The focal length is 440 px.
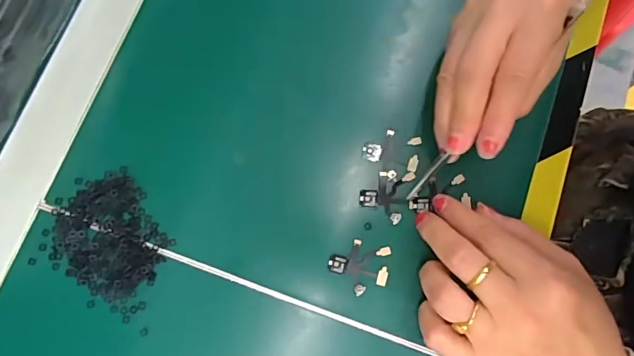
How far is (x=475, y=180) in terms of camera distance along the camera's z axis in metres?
0.272

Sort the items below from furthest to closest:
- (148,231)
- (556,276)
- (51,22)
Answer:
(51,22) > (148,231) > (556,276)

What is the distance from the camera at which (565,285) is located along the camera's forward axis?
0.692ft

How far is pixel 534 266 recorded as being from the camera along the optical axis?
21.9 cm

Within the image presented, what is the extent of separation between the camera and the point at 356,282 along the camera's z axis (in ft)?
0.851

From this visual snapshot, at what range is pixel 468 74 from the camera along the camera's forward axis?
8.84 inches

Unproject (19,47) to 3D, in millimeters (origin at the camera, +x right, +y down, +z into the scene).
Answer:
(-196, -86, 289)

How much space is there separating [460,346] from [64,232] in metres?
0.237

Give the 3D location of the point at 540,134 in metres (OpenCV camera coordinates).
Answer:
(0.142, -0.028, 0.279)

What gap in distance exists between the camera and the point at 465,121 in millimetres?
231

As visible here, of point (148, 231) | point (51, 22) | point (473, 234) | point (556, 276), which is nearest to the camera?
point (556, 276)

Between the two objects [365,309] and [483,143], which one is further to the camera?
[365,309]

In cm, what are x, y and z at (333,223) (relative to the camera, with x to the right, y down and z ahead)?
(3.3, 9.0, 86.0)

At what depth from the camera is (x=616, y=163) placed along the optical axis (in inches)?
14.43

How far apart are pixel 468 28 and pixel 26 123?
11.35 inches

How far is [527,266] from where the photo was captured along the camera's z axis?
219 mm

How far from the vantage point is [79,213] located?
26.9 centimetres

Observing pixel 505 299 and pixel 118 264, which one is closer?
pixel 505 299

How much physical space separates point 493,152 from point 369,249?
3.52 inches

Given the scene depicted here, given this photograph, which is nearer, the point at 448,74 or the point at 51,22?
the point at 448,74

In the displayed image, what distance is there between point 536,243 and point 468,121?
0.077 m

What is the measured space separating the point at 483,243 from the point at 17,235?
0.902ft

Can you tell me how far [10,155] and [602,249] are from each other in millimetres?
429
